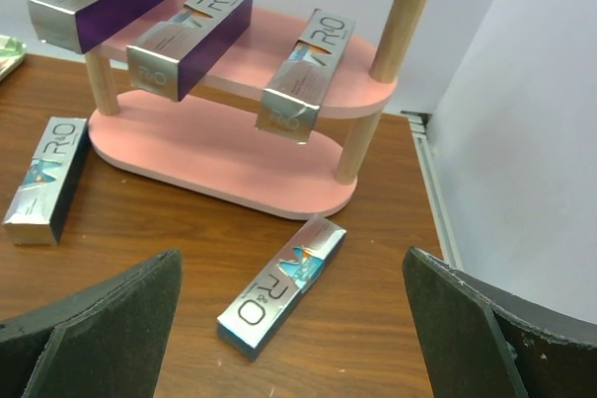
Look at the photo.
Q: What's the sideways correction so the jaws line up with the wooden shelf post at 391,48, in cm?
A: right: 10.0 cm
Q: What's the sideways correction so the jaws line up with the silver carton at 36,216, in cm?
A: left: 28.2 cm
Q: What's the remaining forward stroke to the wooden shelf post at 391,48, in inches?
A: about 11.9 in
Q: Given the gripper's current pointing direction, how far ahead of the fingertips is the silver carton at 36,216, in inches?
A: about 7.1 in
